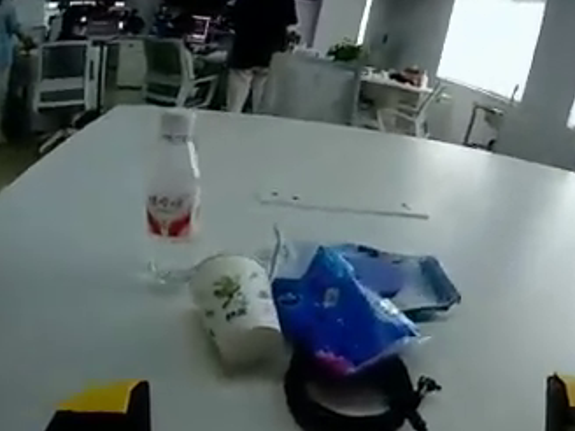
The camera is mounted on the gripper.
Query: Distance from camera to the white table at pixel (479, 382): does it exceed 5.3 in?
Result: yes
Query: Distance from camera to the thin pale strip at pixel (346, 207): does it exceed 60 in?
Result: no
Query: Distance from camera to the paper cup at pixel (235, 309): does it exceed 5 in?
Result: yes
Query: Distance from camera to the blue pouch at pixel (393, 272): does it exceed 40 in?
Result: no
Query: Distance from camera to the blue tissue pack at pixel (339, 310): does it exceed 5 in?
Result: yes
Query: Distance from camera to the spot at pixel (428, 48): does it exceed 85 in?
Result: yes
